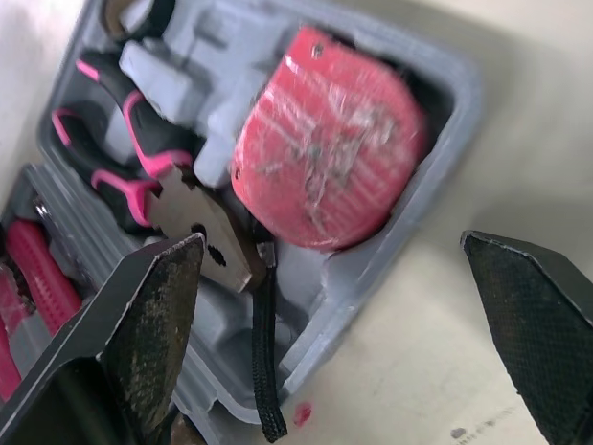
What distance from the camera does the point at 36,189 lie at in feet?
0.631

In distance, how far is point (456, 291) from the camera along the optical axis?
0.302 feet

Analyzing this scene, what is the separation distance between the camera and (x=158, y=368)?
71mm

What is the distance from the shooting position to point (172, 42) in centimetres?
15.3

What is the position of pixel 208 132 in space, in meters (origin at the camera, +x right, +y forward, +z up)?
(-0.032, 0.138, 0.033)

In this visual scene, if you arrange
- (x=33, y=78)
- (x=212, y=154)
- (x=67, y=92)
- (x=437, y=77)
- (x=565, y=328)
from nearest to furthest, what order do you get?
(x=565, y=328)
(x=437, y=77)
(x=212, y=154)
(x=67, y=92)
(x=33, y=78)

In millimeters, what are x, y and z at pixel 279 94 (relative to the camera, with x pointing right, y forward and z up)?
(-5, 108, 37)

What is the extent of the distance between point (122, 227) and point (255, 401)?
92mm

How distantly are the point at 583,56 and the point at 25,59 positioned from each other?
0.304m

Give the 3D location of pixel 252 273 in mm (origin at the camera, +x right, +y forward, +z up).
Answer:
(-14, 117, -16)

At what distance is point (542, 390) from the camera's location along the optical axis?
0.070 metres

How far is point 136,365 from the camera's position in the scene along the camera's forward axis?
0.063 m

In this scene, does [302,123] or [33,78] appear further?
[33,78]

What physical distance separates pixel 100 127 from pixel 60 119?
2.1cm

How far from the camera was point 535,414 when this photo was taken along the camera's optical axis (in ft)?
0.238

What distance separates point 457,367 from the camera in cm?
9.1

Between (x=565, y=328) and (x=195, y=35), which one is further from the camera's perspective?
(x=195, y=35)

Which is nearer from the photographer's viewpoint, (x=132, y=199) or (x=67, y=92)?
(x=132, y=199)

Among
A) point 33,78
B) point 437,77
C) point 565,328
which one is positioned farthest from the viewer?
point 33,78

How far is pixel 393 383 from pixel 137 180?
120 mm

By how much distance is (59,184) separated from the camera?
0.597 ft

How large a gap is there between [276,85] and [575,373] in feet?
0.312

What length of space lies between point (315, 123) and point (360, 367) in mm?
68
